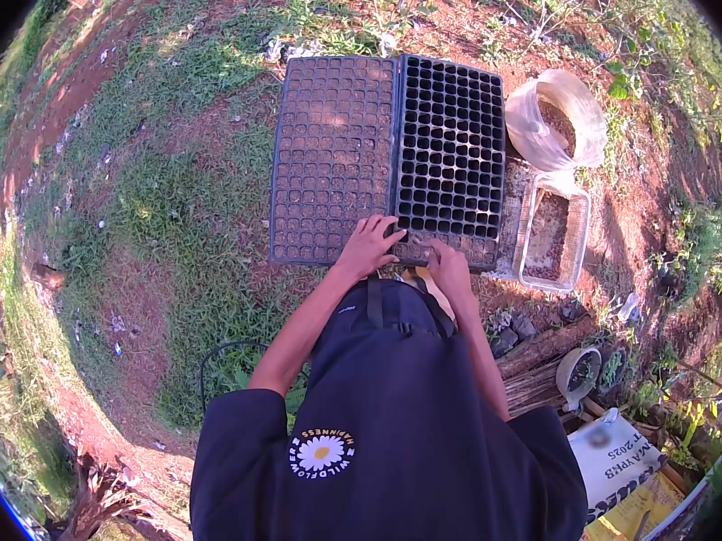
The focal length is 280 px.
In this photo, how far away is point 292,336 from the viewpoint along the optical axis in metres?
0.418

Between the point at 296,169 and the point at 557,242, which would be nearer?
the point at 296,169

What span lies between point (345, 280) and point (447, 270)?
0.188 m

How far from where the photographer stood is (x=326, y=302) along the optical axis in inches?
18.84

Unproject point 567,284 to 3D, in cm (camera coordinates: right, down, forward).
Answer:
(58.7, 3.9, 62.6)

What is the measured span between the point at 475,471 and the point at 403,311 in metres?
0.286

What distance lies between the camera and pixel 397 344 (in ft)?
1.117

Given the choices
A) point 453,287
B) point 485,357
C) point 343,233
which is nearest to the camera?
point 485,357

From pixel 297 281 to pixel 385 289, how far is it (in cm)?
99.8

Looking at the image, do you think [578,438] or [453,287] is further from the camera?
[578,438]

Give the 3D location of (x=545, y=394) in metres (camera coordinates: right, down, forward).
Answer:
(1.103, 0.742, 1.266)

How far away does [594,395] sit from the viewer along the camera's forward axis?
4.000ft

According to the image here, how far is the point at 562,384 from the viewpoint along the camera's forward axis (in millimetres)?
1150

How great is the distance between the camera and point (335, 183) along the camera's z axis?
1.944 feet

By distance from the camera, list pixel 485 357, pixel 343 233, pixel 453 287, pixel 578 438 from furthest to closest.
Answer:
pixel 578 438 > pixel 343 233 > pixel 453 287 > pixel 485 357

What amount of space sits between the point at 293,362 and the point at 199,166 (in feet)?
4.534

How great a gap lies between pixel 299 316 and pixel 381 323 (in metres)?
0.137

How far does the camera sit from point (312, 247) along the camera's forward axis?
0.621m

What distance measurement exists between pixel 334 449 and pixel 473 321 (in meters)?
0.319

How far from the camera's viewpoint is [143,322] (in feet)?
5.029

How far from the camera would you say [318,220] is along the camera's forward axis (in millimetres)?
610

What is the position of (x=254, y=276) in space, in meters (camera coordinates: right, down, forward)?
(-0.581, 0.030, 1.436)

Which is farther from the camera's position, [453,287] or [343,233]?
[343,233]
